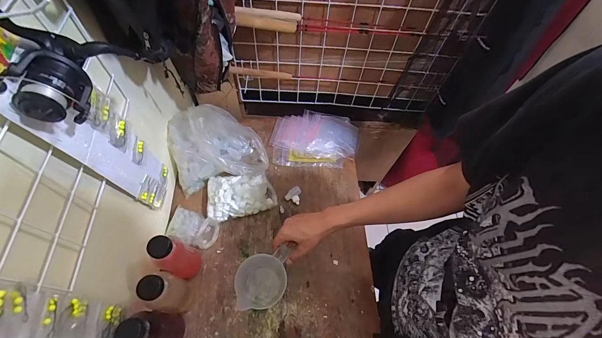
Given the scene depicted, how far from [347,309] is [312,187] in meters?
0.308

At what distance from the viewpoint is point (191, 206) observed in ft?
2.408

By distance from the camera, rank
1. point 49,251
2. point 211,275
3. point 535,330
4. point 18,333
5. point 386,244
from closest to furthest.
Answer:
point 535,330 < point 18,333 < point 49,251 < point 211,275 < point 386,244

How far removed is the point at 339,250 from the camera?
2.357 feet

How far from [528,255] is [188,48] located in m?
0.585

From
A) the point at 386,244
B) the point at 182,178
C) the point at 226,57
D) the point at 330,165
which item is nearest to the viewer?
the point at 226,57

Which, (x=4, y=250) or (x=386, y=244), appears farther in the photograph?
(x=386, y=244)

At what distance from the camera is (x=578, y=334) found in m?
0.209

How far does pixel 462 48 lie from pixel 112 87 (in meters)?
0.772

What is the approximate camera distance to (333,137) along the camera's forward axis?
0.850 meters

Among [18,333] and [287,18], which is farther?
[287,18]

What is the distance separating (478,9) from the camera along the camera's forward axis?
0.618m

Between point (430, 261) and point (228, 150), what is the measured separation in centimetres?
56.7

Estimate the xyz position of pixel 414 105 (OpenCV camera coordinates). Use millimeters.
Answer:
(357, -200, 907)

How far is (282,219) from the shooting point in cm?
73.7

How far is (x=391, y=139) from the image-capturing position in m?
1.069

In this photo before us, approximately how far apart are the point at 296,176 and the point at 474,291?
20.84 inches

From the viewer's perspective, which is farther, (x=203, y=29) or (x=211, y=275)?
(x=211, y=275)

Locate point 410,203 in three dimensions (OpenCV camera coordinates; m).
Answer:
(0.195, 0.061, 0.510)

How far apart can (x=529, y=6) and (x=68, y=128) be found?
0.836m

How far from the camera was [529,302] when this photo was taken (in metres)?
0.251

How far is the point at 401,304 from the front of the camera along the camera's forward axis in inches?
18.42

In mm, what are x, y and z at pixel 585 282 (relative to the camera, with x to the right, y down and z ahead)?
(210, 84, 211)
